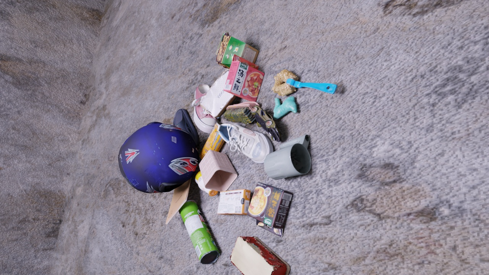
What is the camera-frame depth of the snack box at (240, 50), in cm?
123.4
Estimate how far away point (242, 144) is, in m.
1.072
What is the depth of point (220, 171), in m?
1.145
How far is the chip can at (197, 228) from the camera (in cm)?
120.4
